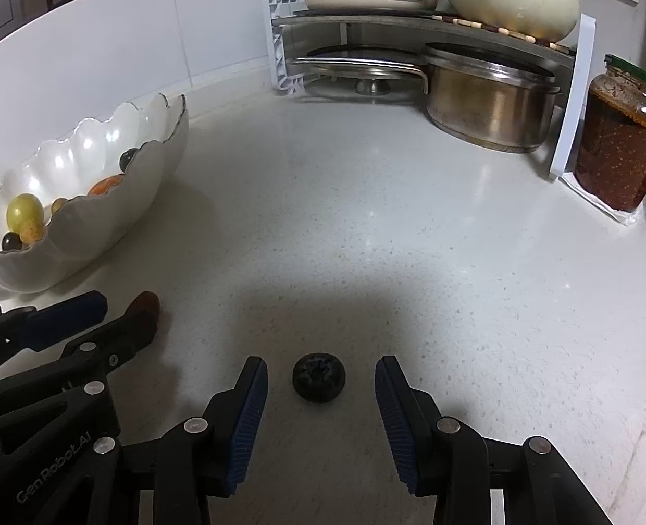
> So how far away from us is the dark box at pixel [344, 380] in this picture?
I don't see a dark box.
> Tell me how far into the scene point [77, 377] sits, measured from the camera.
Depth: 7.9 centimetres.
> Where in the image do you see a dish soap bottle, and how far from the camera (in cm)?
The camera can't see the dish soap bottle from here.
